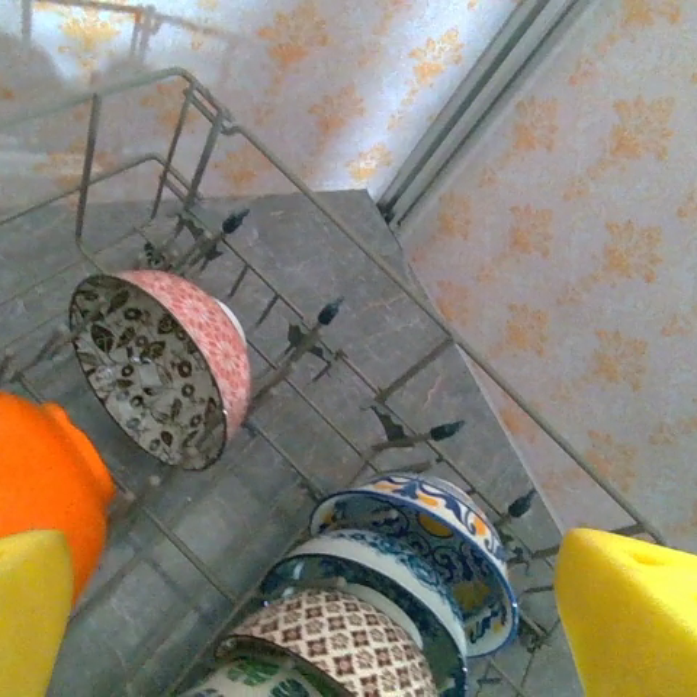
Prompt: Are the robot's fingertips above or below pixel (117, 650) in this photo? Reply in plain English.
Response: In the photo, the robot's fingertips are above pixel (117, 650).

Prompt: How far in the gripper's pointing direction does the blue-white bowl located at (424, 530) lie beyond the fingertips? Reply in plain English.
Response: Projected onto the approach axis, the distance from the fingertips to the blue-white bowl located at (424, 530) comes to 0.156 m.

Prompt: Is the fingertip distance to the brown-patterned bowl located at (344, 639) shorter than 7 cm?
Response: no

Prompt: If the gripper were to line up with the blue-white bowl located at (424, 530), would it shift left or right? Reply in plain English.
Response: In the photo, the blue-white bowl located at (424, 530) is found to the right of the gripper.

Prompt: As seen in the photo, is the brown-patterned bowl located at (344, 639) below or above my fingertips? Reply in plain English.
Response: In the photo, the brown-patterned bowl located at (344, 639) is below the fingertips.

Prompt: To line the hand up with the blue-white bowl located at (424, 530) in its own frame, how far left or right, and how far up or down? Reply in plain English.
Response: The alignment correction needed for the blue-white bowl located at (424, 530) in the end effector's frame is 0.058 m to the right and 0.146 m down.

